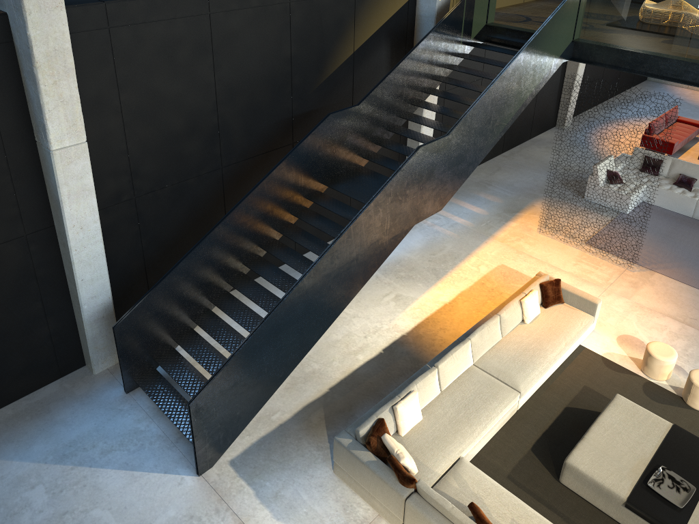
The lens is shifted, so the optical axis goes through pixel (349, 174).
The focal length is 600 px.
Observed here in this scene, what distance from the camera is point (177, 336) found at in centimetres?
825

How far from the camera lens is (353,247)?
758 cm

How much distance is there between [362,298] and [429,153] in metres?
3.03

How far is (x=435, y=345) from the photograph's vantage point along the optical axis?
8.90 metres

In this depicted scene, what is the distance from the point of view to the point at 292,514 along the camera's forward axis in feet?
21.2

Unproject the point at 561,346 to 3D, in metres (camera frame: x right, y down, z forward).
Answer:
(2.97, 2.42, 8.40)

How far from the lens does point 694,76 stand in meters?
9.16

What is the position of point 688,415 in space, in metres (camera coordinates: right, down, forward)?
(4.41, 3.14, 7.79)

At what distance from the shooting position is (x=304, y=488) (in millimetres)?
6753

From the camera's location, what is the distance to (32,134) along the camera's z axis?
6.86 m

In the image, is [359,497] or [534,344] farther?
[534,344]

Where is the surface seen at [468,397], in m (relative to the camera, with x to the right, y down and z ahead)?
(1.49, 2.79, 7.49)

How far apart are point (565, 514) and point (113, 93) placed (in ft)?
23.3

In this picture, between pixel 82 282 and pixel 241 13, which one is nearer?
pixel 82 282

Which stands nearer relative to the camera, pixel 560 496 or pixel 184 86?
pixel 560 496

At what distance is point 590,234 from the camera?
1189cm

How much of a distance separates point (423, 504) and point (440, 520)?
0.22m

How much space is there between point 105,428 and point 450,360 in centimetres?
439

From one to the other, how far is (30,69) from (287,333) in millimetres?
4086

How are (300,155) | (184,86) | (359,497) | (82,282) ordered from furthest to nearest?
(300,155) → (184,86) → (82,282) → (359,497)

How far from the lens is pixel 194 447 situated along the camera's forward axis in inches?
263

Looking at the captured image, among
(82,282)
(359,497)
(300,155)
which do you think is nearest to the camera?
(359,497)

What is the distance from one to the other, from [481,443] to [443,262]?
13.4ft
